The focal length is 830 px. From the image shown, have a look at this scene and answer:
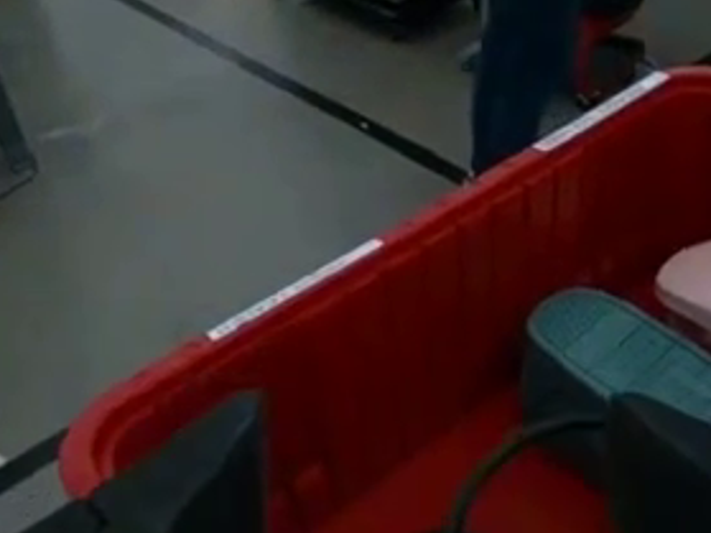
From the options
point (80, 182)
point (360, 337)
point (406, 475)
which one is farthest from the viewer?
point (80, 182)

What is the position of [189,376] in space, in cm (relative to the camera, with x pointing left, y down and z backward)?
(9.0, 5.9, -44.6)

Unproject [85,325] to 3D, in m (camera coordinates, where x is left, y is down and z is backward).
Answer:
(0.713, 0.156, -2.180)

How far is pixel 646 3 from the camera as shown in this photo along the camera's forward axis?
3.330m

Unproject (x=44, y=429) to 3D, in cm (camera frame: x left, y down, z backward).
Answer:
(72.0, 37.8, -190.3)

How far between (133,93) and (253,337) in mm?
2907

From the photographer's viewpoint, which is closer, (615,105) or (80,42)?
(615,105)

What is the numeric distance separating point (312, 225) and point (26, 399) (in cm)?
91.1

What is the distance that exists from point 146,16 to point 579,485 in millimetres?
3556

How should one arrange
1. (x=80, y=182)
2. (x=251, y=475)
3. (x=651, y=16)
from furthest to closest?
1. (x=651, y=16)
2. (x=80, y=182)
3. (x=251, y=475)

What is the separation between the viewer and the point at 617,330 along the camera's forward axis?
23.15 inches

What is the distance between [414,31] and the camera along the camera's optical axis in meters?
3.390

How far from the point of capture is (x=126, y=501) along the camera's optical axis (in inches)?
2.90

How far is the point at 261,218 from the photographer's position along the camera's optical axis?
2.483m

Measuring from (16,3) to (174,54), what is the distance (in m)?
1.097

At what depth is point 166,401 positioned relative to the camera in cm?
43.8

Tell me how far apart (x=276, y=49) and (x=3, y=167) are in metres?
1.164

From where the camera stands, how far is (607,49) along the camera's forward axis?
9.015 feet

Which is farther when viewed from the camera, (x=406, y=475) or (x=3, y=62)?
(x=3, y=62)

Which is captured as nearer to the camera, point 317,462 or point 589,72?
point 317,462

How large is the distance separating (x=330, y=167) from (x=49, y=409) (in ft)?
3.811

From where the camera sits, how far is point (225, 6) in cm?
373.9

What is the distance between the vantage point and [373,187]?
255.0 cm
